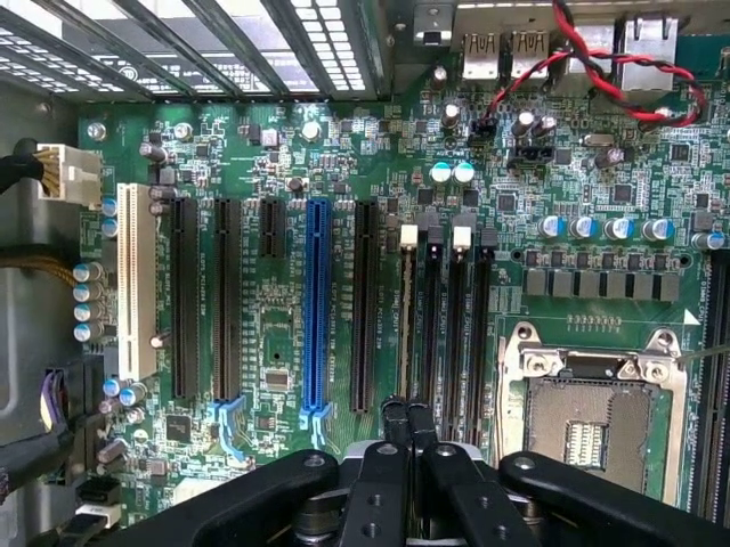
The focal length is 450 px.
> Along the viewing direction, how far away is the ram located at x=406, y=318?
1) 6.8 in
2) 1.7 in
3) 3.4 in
1
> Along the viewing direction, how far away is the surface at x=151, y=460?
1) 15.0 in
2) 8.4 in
2
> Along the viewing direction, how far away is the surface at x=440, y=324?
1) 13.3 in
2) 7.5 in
2
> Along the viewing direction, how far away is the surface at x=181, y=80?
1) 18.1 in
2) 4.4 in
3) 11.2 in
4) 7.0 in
4
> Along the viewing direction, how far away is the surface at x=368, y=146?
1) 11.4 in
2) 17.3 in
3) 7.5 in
3
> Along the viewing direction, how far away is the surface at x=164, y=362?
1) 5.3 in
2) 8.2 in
2
